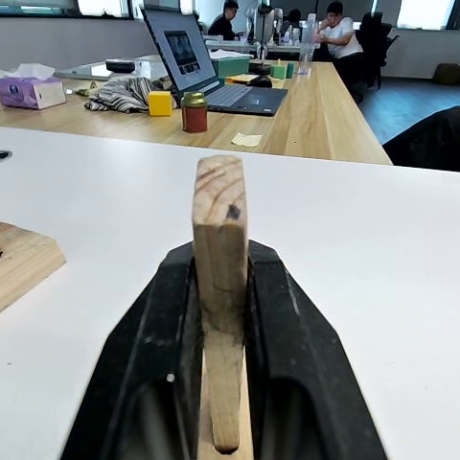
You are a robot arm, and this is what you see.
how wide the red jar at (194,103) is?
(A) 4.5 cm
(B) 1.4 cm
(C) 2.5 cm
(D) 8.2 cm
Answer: A
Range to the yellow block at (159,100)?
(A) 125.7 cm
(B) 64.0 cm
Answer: B
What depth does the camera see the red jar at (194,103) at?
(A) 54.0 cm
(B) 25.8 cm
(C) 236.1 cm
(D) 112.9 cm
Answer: A
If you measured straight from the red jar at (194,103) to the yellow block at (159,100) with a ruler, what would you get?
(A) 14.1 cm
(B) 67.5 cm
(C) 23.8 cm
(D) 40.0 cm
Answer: A
